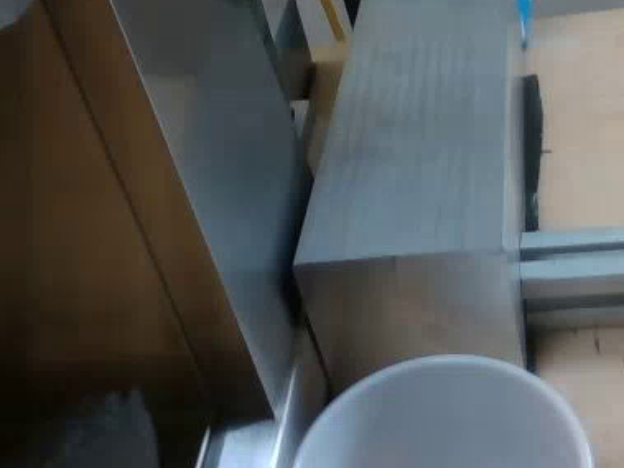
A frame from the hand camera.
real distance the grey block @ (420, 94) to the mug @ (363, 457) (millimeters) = 188
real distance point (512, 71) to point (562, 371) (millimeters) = 149
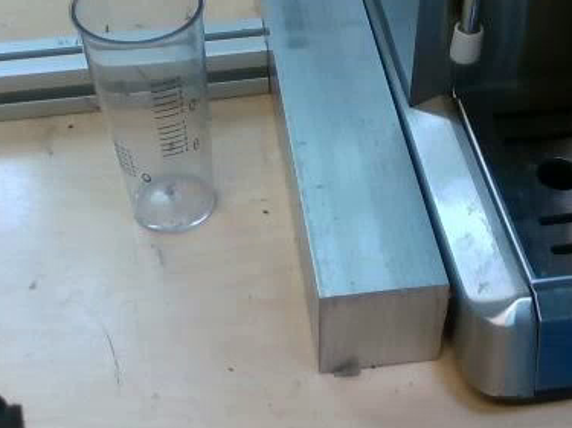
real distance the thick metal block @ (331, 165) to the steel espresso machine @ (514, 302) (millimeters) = 100
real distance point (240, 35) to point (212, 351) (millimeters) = 186
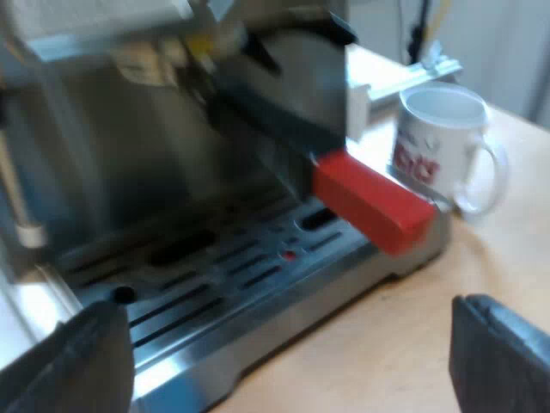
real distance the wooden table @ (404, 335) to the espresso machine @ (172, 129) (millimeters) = 226
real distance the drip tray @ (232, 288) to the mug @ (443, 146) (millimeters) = 243
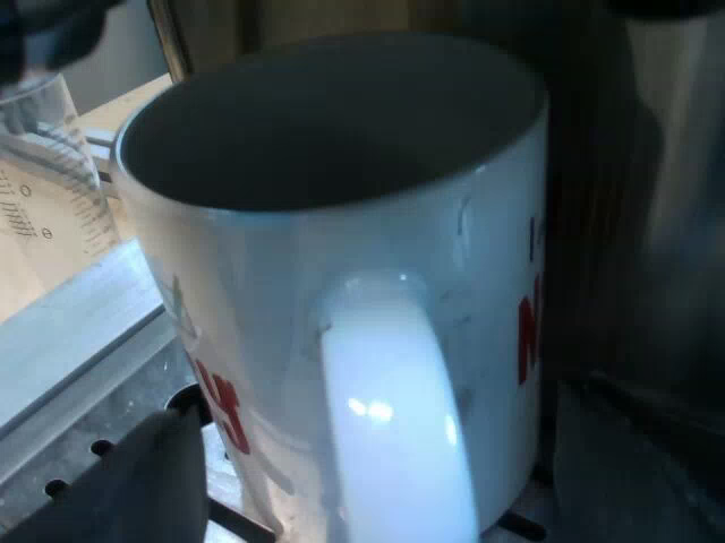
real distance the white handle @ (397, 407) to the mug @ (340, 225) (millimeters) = 29
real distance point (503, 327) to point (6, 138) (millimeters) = 244
